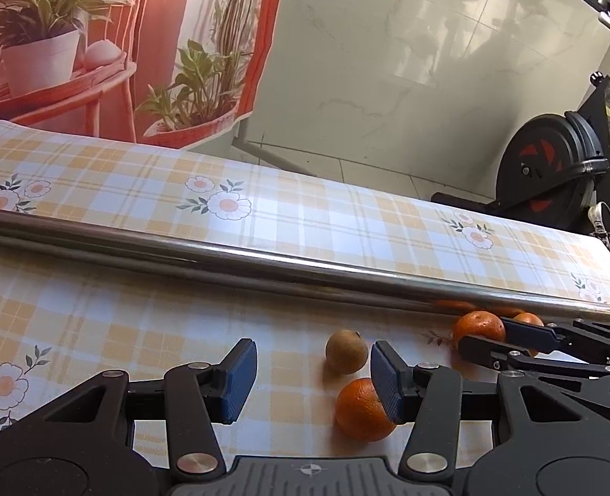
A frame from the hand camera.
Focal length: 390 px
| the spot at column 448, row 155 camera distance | 1.45 m |
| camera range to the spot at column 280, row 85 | 1.22 m |
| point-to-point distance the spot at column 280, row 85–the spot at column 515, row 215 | 0.92 m |
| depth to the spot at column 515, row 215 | 1.21 m |
